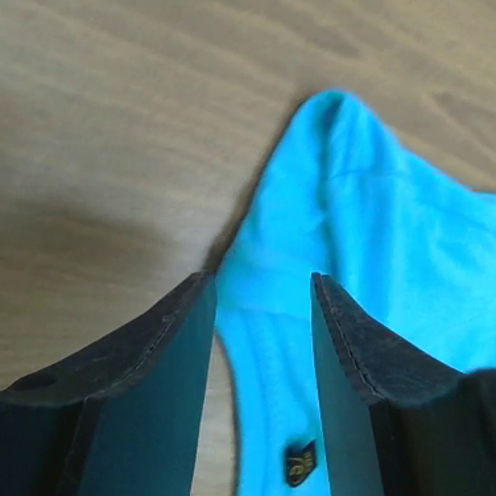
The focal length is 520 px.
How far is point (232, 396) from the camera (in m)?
0.209
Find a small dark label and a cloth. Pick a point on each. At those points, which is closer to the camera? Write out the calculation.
Small dark label: at (300, 461), depth: about 22.3 cm
Cloth: at (491, 280), depth: about 27.5 cm
Depths: 22.3 < 27.5
Closer: small dark label
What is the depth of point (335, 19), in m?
0.219
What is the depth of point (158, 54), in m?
0.180
